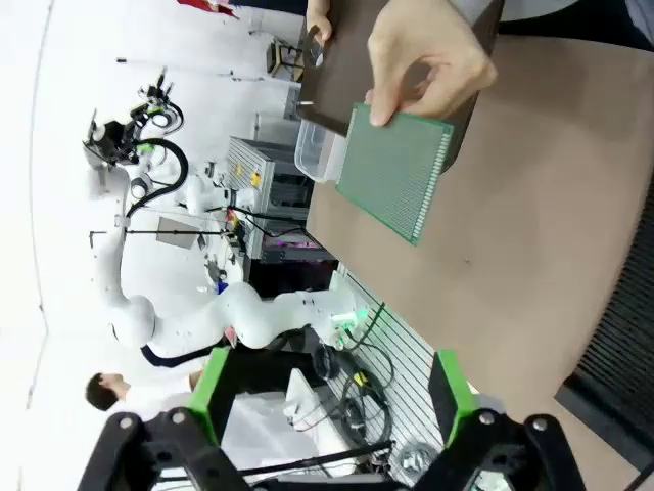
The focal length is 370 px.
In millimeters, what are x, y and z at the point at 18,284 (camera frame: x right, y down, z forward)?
(-2945, 286, 2613)

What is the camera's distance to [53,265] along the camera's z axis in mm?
2744

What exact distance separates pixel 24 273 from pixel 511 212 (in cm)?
377.9

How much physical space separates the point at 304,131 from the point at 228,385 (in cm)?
93.1

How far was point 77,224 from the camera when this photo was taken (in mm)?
2740

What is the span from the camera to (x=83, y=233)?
2796 mm

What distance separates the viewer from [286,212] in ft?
6.878

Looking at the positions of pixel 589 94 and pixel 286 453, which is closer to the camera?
pixel 589 94

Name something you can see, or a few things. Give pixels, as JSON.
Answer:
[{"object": "held PCB", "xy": [393, 169]}]

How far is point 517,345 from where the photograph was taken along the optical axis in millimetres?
511

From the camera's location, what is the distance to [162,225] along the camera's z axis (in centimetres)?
268.7

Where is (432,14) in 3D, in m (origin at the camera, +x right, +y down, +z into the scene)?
(0.077, -0.173, 0.217)

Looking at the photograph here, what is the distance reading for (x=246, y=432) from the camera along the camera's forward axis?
1.168 metres

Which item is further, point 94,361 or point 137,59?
point 94,361

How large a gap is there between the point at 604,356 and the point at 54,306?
395.2 cm

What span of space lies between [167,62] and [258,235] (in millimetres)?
1836

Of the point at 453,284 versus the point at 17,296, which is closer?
the point at 453,284

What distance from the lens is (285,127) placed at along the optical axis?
10.070 ft
